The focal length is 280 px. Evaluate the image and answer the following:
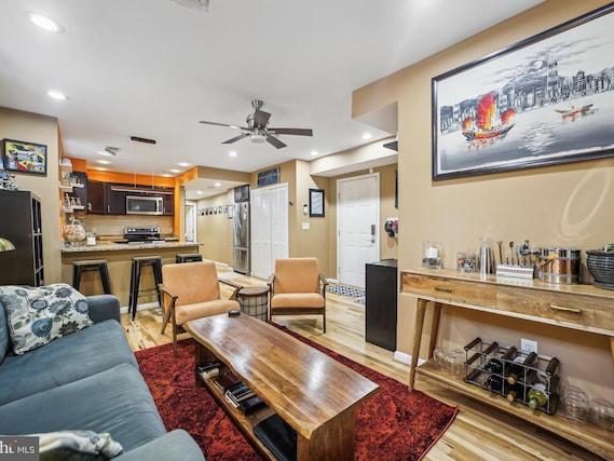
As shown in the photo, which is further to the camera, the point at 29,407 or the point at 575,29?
the point at 575,29

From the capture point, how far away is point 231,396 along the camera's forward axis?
1.76 meters

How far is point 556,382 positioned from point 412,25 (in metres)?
2.52

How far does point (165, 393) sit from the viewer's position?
6.84 feet

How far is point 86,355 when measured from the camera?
1.71 metres

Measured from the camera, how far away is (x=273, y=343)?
5.97 ft

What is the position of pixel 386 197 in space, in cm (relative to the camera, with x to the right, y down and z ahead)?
(147, -61, 508)

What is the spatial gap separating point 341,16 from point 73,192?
19.8 feet

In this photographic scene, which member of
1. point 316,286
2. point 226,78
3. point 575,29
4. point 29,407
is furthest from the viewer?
point 316,286

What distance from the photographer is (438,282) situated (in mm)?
1927

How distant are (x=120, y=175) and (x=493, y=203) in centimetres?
796

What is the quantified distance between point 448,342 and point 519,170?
1.39 meters

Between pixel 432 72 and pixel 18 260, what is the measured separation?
154 inches

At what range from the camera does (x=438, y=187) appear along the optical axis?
7.49 ft

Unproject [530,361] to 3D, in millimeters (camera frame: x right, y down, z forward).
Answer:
(1383, 808, 1708)

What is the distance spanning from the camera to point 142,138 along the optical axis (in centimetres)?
437

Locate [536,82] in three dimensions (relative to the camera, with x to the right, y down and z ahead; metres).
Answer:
(1.49, -0.96, 1.79)

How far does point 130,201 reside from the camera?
6768 millimetres

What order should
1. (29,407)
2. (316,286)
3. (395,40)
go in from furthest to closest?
1. (316,286)
2. (395,40)
3. (29,407)

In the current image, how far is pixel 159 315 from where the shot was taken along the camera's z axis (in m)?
3.94

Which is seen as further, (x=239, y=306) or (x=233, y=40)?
(x=239, y=306)

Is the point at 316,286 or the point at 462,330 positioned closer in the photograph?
the point at 462,330

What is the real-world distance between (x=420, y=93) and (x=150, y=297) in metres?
4.52
